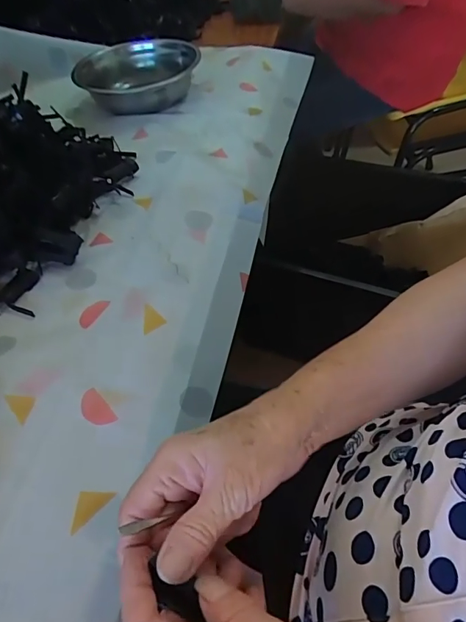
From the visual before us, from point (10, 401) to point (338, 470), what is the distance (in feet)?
0.954

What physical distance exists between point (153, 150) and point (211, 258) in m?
0.234

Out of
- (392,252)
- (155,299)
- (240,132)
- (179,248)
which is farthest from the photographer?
(392,252)

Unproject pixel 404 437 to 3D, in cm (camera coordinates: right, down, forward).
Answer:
(13.1, 9.6, 33.4)

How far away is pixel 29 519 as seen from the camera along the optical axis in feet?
1.034

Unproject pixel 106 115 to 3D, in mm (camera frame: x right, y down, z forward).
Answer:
(-209, -322, 738)

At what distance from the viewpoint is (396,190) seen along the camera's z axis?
3.599ft

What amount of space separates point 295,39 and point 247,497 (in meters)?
1.059

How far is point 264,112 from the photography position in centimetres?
70.6

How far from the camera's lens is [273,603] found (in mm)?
331

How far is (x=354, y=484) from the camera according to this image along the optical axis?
0.316 meters

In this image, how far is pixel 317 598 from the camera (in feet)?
0.969

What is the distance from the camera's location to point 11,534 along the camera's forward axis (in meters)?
0.309

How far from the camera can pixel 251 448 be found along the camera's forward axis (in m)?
0.248

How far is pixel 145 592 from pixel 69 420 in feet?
0.601

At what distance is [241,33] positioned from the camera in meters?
1.000

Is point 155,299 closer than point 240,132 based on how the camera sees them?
Yes

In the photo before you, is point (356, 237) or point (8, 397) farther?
point (356, 237)

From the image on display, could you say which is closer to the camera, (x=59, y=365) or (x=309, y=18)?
(x=59, y=365)

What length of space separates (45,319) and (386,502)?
0.349m

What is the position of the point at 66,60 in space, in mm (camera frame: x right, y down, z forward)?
(-314, -471, 843)

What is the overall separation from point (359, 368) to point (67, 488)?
22.9 cm

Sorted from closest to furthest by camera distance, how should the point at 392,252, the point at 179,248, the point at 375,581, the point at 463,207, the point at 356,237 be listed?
the point at 375,581, the point at 179,248, the point at 463,207, the point at 392,252, the point at 356,237
